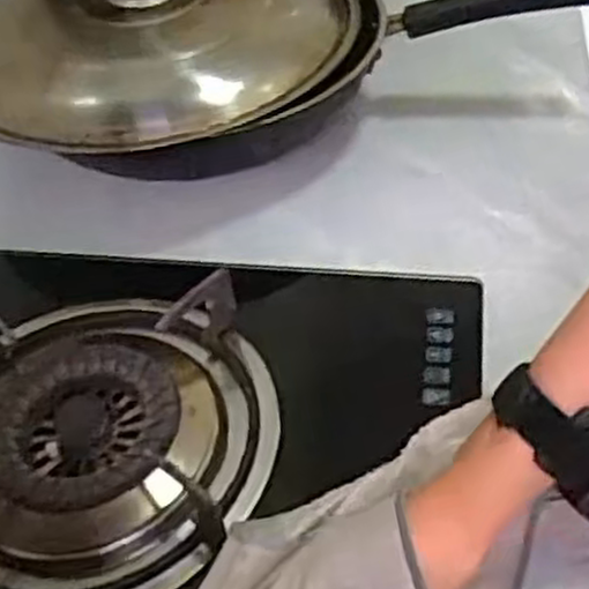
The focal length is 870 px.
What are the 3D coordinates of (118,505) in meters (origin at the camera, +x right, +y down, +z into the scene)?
(-0.094, 0.112, 0.492)

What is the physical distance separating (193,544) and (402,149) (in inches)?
14.58

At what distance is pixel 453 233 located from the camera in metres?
0.651

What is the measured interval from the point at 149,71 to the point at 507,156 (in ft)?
0.973

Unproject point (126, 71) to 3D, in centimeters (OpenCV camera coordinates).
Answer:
(-12.6, -16.7, 64.7)

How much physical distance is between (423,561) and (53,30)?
0.482 meters

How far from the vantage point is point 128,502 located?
491 millimetres

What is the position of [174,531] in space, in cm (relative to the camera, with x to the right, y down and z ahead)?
(-6.4, 12.7, 49.3)

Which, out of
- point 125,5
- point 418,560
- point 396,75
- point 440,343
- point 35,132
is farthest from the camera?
point 396,75

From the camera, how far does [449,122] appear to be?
74.3cm

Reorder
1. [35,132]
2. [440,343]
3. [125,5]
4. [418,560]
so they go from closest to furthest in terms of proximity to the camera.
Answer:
[418,560]
[440,343]
[35,132]
[125,5]

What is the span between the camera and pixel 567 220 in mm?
649

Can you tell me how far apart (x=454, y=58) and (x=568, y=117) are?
0.125 m

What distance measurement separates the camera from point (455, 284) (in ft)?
1.990

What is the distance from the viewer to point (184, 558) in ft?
1.564

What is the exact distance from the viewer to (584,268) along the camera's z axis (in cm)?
61.1

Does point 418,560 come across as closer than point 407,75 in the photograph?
Yes

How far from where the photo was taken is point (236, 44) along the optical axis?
66.8 cm

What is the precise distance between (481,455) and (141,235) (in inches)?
13.93

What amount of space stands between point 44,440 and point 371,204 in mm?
291

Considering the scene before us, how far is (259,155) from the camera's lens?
697mm

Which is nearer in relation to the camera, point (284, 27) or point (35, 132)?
point (35, 132)

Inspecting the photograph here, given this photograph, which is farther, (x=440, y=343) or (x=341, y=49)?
(x=341, y=49)
